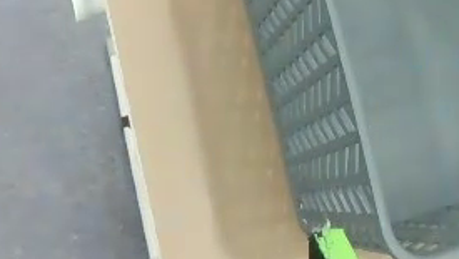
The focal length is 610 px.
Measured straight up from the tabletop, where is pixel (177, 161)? around 0.0 inches
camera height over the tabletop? around 14.0 inches
